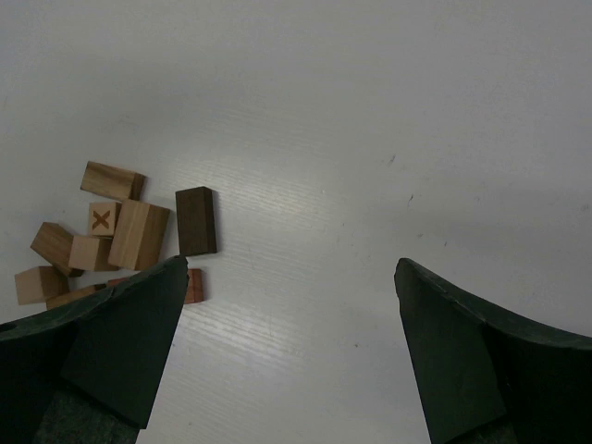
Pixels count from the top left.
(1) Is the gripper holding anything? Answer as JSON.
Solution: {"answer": "no"}
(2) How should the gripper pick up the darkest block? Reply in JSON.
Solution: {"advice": "Grip it across its narrow sides, with the fingers aligned to its long edges, and avoid bumping the nearby blocks."}
(3) Given the surface at <33, 40> and the surface at <212, 172>, return the one closer to the camera.
Solution: the surface at <212, 172>
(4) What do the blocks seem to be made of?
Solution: Wood
(5) For my depth test, please say which of the surface at <421, 360> and the surface at <307, 180> is the farther object.
Solution: the surface at <307, 180>
